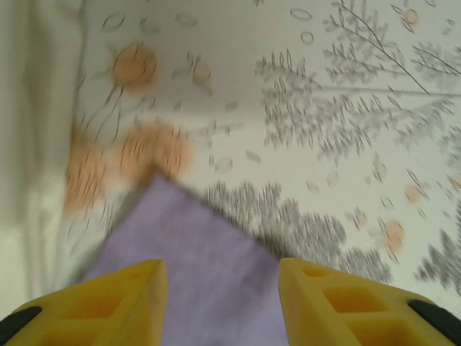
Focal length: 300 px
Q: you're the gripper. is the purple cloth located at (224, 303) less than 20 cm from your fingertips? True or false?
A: True
